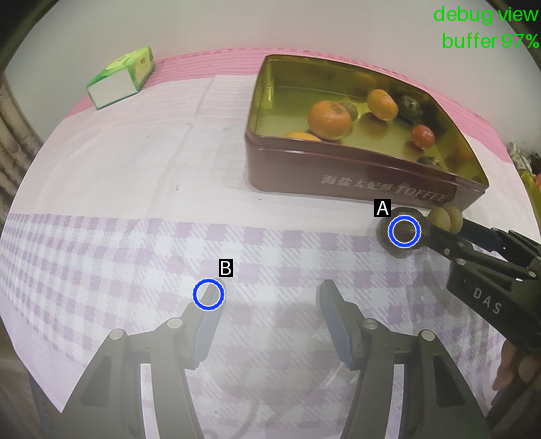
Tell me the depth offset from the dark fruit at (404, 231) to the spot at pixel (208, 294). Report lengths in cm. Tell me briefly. Approximately -2 cm.
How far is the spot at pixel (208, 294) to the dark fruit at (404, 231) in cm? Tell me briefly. Close to 13 cm.
